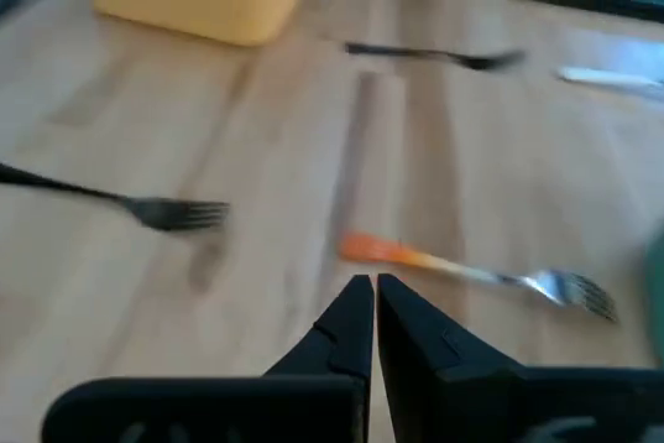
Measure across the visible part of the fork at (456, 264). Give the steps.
True size ~ 17.0 cm
Opposite edges: (343, 238), (612, 301)
Size in the image = sqrt((612 - 343)**2 + (301 - 238)**2) = 276 px
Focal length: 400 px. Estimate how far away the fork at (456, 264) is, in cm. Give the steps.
Distance = focal length * true size / size in the image = 400 * 17.0 / 276 = 24.6 cm
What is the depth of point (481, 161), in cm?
30.9
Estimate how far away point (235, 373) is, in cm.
19.8
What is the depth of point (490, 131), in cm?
33.2
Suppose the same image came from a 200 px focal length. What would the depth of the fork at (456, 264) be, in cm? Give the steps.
Distance = focal length * true size / size in the image = 200 * 17.0 / 276 = 12.3 cm
